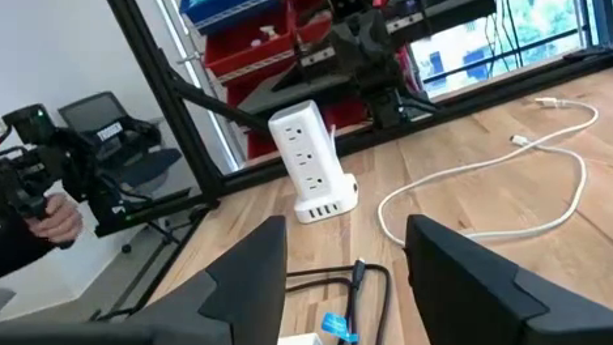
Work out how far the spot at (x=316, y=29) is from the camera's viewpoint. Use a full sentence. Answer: Along the camera's viewing axis, the spot at (x=316, y=29) is 7.9 feet out.
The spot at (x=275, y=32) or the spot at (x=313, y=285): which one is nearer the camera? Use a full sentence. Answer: Between the spot at (x=275, y=32) and the spot at (x=313, y=285), the one closer to the camera is the spot at (x=313, y=285).
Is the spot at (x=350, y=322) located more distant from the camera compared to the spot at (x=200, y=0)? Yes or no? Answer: No.
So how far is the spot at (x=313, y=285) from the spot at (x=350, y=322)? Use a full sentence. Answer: The segment joining the spot at (x=313, y=285) and the spot at (x=350, y=322) has a length of 0.3 feet.
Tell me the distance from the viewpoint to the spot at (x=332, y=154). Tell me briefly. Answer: The spot at (x=332, y=154) is at a depth of 1.9 feet.
